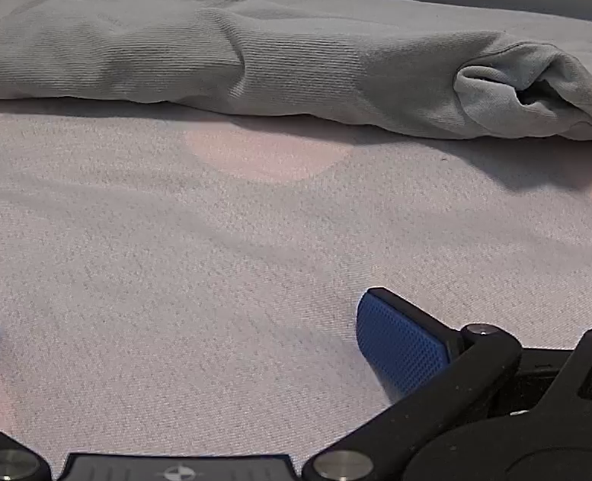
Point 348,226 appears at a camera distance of 18.4 centimeters.
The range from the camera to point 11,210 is 18.4 centimeters.
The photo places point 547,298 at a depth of 16.0 centimeters.
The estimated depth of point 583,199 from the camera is 19.3 centimeters.
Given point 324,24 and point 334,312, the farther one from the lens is point 324,24.
